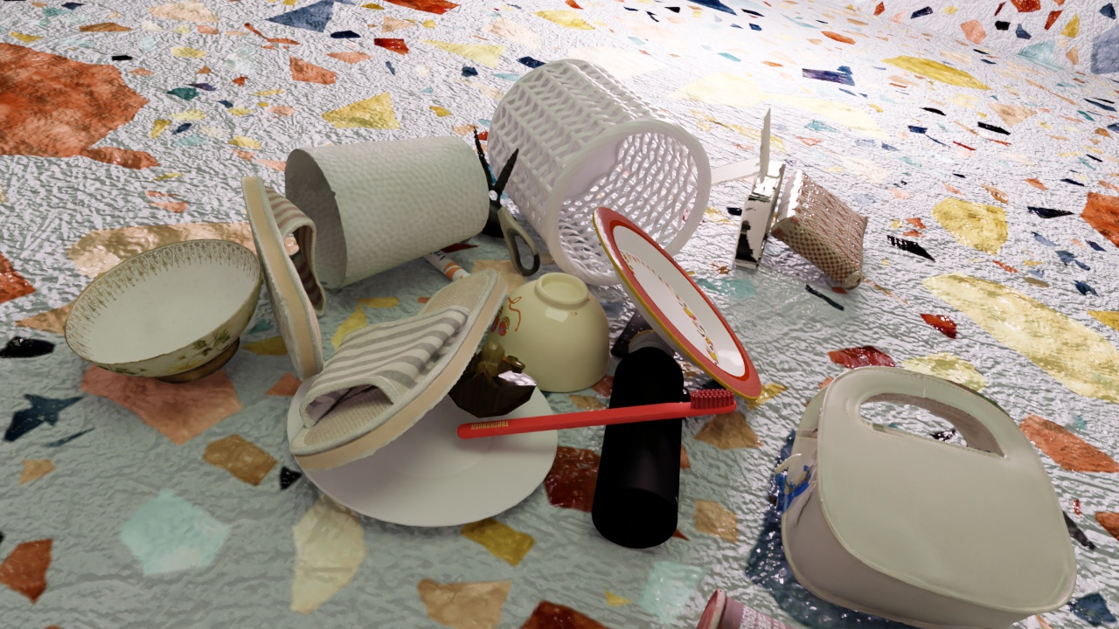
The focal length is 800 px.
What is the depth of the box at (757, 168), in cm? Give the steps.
Endpoints: (770, 111), (733, 260)
Real span ≈ 18.6 cm
Span in the image = √((770 - 733)² + (260 - 111)²) = 154 px
Distance from the camera = focal length × real span / span in the image = 800 × 18.6 / 154 = 96.6 cm
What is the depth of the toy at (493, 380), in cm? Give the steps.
Endpoints: (516, 358), (471, 414)
Real span ≈ 5.8 cm
Span in the image = √((516 - 471)² + (414 - 358)²) = 72 px
Distance from the camera = focal length × real span / span in the image = 800 × 5.8 / 72 = 64.4 cm
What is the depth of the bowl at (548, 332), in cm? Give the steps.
Endpoints: (487, 337), (609, 337)
Real span ≈ 11.2 cm
Span in the image = 609 - 487 = 122 px
Distance from the camera = focal length × real span / span in the image = 800 × 11.2 / 122 = 73.4 cm
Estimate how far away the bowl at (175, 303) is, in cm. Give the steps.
Endpoints: (69, 311), (255, 310)
Real span ≈ 14.5 cm
Span in the image = √((255 - 69)² + (311 - 310)²) = 186 px
Distance from the camera = focal length × real span / span in the image = 800 × 14.5 / 186 = 62.4 cm
